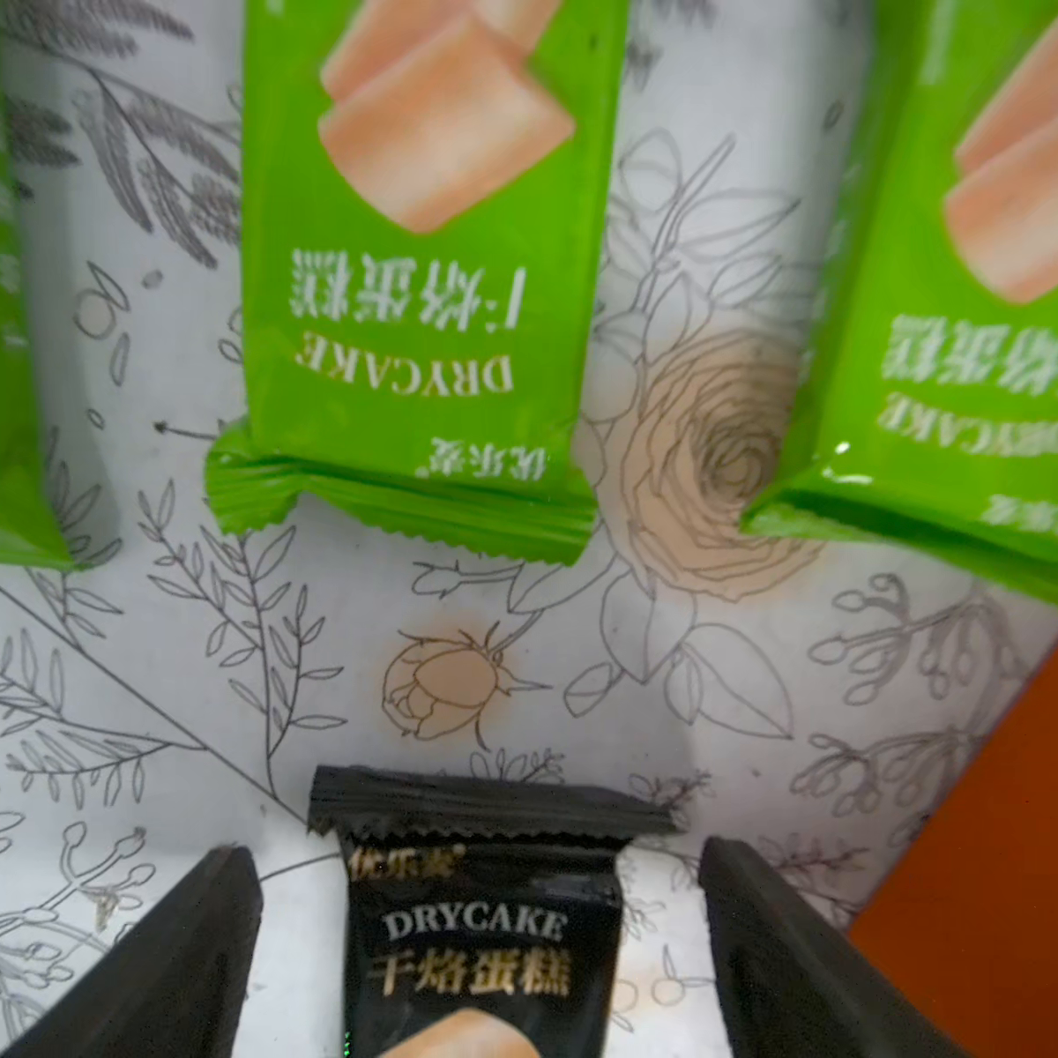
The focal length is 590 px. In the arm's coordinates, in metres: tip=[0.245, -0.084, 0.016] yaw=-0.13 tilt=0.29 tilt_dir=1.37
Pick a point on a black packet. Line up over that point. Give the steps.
Black packet: pixel (482, 944)
Where the gripper would land: (464, 865)
Offset right in the image ≈ 0.003 m
Offset up in the image ≈ -0.011 m
Image right, in the arm's axes = (cos(yaw), sin(yaw)) = (cos(-0.13), sin(-0.13)) = (0.992, -0.130)
Image up, in the arm's axes = (-sin(yaw), cos(yaw)) = (0.130, 0.992)
Move = offset right × image right + offset up × image up = 0.003 × (0.992, -0.130) + (-0.011) × (0.130, 0.992) = (0.002, -0.011) m
Goal = tip + move = (0.245, -0.084) + (0.002, -0.011) = (0.247, -0.095) m
Distance to move = √(0.002² + (-0.011)²) = 0.011 m
Already lined up (within 0.02 m)? 0.011 < 0.02, so yes
